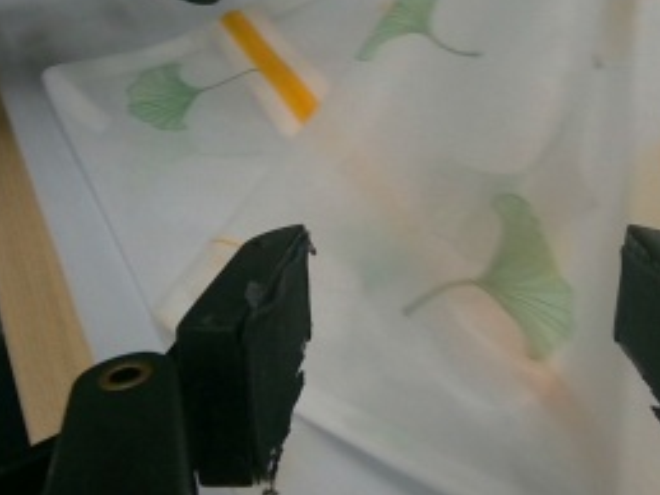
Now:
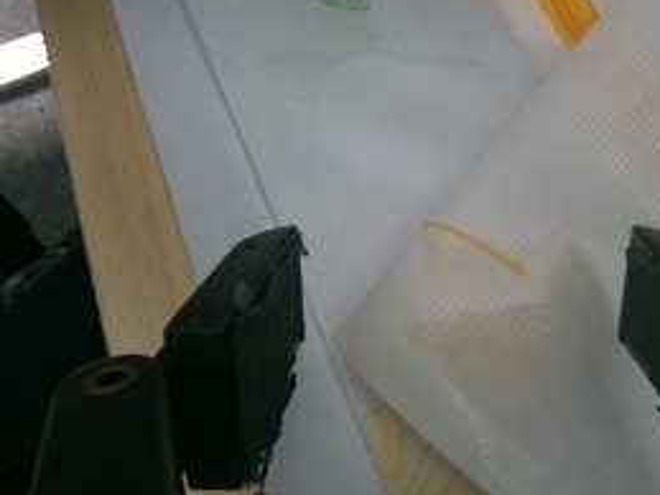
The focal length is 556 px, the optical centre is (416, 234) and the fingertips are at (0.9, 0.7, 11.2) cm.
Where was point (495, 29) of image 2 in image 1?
[268, 132]
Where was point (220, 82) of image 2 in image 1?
[92, 183]
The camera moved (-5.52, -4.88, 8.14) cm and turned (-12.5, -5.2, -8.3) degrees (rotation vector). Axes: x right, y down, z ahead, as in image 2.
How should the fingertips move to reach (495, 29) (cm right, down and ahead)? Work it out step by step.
Match in image 1: (268, 132)
Lens distortion: small
With the camera's turn undone = (268, 132) rotated by (12.5, 5.2, 8.3) degrees = (338, -15)
Shift in x = 338 − 495 = -157 px
Pixels from centre = 338 − 416 = -78 px
Depth = (focal length × move right − pixels from centre × move ahead) ÷ shift = (556 × (-5.52) − (-78) × 8.14) ÷ (-157) = (-3069.12 − (-634.92)) ÷ (-157) = -2434.2 ÷ (-157) = 15.5 cm
Right of the camera = (x − centre x) × depth ÷ focal length = (495 − 416) × 15.5 ÷ 556 = 2.2 cm
Down from the camera = (y − centre y) × depth ÷ focal length = (29 − 234) × 15.5 ÷ 556 = -5.7 cm
From the fingertips = (right, down, depth) − fingertips = (2.2, -5.7, 15.5) − (0.9, 0.7, 11.2) = (1.3, -6.4, 4.3) cm
Between the fingers? no
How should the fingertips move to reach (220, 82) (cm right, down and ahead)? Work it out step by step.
Match in image 1: (92, 183)
Lens distortion: small
With the camera's turn undone = (92, 183) rotated by (12.5, 5.2, 8.3) degrees = (161, 18)
Shift in y = 18 − 82 = -64 px
Pixels from centre = 18 − 234 = -216 px
Depth = (focal length × move down − pixels from centre × move ahead) ÷ shift = (556 × (-4.88) − (-216) × 8.14) ÷ (-64) = (-2713.28 − (-1758.24)) ÷ (-64) = -955.04 ÷ (-64) = 14.9 cm
Right of the camera = (x − centre x) × depth ÷ focal length = (220 − 416) × 14.9 ÷ 556 = -5.3 cm
Down from the camera = (y − centre y) × depth ÷ focal length = (82 − 234) × 14.9 ÷ 556 = -4.1 cm
From the fingertips = (right, down, depth) − fingertips = (-5.3, -4.1, 14.9) − (0.9, 0.7, 11.2) = (-6.2, -4.8, 3.7) cm
Between the fingers? no
